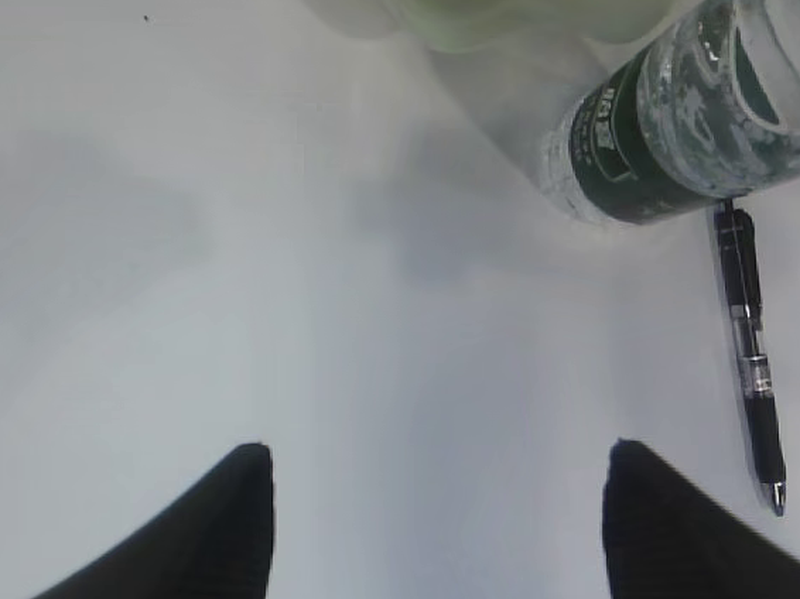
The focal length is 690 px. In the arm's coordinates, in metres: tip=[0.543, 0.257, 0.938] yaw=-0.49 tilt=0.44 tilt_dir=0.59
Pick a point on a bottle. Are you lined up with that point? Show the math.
Bottle: pixel (710, 120)
Spot straight below the gripper: (346, 394)
Error right in the image: about 0.084 m
Error up in the image: about 0.083 m
Image right, in the arm's axes = (cos(yaw), sin(yaw)) = (cos(-0.49), sin(-0.49)) = (0.882, -0.471)
Image up, in the arm's axes = (-sin(yaw), cos(yaw)) = (0.471, 0.882)
Move = error right * image right + error up * image up = 0.084 * (0.882, -0.471) + 0.083 * (0.471, 0.882) = (0.113, 0.034) m
New position = tip + move = (0.543, 0.257) + (0.113, 0.034) = (0.656, 0.291) m
Distance to move = sqrt(0.113^2 + 0.034^2) = 0.118 m
Lined up (within 0.02 m)? 0.118 >= 0.02, so no
